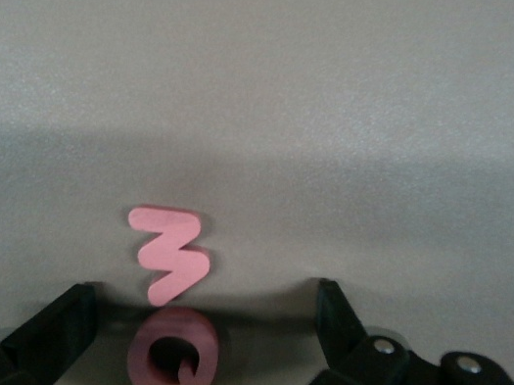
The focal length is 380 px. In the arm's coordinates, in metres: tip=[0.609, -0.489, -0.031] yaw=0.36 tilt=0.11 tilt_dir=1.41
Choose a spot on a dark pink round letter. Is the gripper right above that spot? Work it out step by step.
Dark pink round letter: pixel (174, 349)
Where the gripper would land: (204, 299)
Gap right in the image ≈ -0.011 m
Gap up in the image ≈ -0.009 m
Image right, in the arm's axes = (cos(yaw), sin(yaw)) = (cos(0.36), sin(0.36)) = (0.936, 0.352)
Image up, in the arm's axes = (-sin(yaw), cos(yaw)) = (-0.352, 0.936)
Move = gap right × image right + gap up × image up = -0.011 × (0.936, 0.352) + (-0.009) × (-0.352, 0.936) = (-0.007, -0.012) m
Target = tip + move = (0.609, -0.489) + (-0.007, -0.012) = (0.602, -0.501) m
Length of the move = √((-0.007)² + (-0.012)²) = 0.014 m
Lined up (within 0.02 m)? 0.014 < 0.02, so yes
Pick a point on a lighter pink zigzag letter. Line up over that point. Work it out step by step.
Lighter pink zigzag letter: pixel (169, 253)
Where the gripper would land: (204, 299)
Gap right in the image ≈ -0.012 m
Gap up in the image ≈ 0.028 m
Image right, in the arm's axes = (cos(yaw), sin(yaw)) = (cos(0.36), sin(0.36)) = (0.936, 0.352)
Image up, in the arm's axes = (-sin(yaw), cos(yaw)) = (-0.352, 0.936)
Move = gap right × image right + gap up × image up = -0.012 × (0.936, 0.352) + 0.028 × (-0.352, 0.936) = (-0.021, 0.022) m
Target = tip + move = (0.609, -0.489) + (-0.021, 0.022) = (0.588, -0.467) m
Length of the move = √((-0.021)² + 0.022²) = 0.030 m
Already lined up (within 0.02 m)? 0.030 ≥ 0.02, so no
